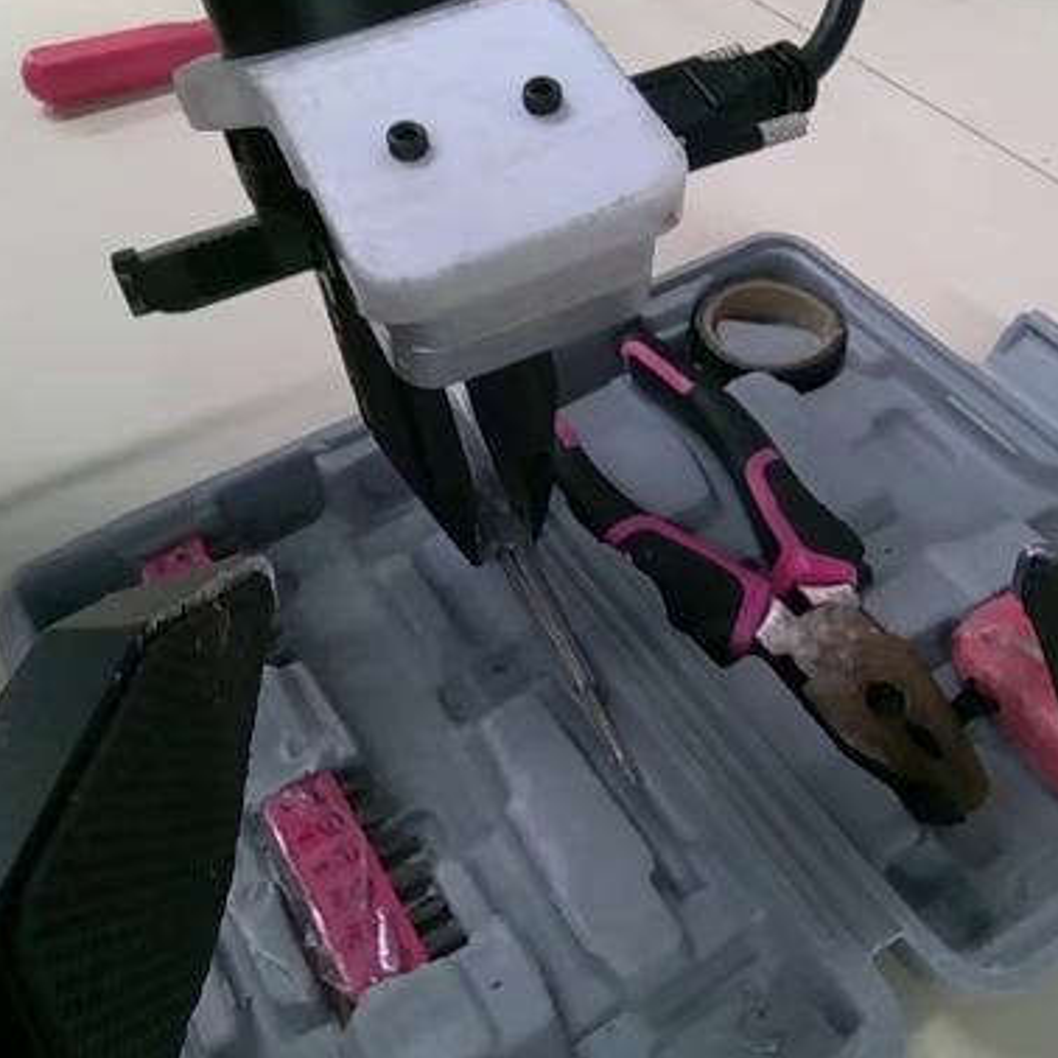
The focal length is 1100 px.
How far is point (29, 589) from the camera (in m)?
0.268
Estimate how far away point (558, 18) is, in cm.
15.5
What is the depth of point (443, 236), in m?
0.137
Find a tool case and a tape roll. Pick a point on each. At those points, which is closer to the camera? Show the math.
Tool case: at (664, 997), depth ≈ 20.4 cm
Tape roll: at (757, 326), depth ≈ 32.0 cm
Compare the depths: 20.4 < 32.0
Closer: tool case
